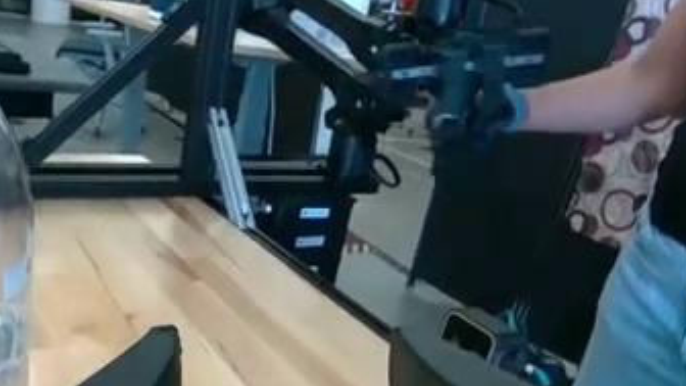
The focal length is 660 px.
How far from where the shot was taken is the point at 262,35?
1.004 metres

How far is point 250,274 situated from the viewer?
0.598 metres

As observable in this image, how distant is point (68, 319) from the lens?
0.440 metres

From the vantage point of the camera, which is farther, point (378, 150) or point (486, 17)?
point (378, 150)

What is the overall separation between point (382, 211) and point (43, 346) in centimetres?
315.7

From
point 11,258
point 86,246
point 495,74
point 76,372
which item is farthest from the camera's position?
point 495,74

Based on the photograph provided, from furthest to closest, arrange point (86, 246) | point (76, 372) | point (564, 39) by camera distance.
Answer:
point (564, 39) → point (86, 246) → point (76, 372)

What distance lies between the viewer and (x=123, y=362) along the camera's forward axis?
8.6cm

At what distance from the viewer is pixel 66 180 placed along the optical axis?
685 mm

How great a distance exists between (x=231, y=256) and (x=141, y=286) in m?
0.124

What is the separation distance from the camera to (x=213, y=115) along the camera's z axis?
2.473 feet

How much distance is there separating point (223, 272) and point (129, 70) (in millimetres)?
263

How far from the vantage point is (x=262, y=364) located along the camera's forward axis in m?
0.449

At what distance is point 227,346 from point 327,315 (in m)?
0.110

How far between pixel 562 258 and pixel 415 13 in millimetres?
1777

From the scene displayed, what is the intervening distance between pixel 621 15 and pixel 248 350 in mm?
2095

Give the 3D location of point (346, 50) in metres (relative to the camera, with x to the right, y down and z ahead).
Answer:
(-0.001, -0.191, 0.922)

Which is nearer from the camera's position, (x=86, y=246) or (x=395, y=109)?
(x=86, y=246)

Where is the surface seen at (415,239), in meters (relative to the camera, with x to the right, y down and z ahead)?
(0.325, 0.228, 3.236)

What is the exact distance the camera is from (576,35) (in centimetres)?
234.5

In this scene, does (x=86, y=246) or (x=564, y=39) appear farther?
(x=564, y=39)

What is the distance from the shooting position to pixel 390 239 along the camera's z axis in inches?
129.42

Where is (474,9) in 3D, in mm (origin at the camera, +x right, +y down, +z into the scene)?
(138, -200, 775)
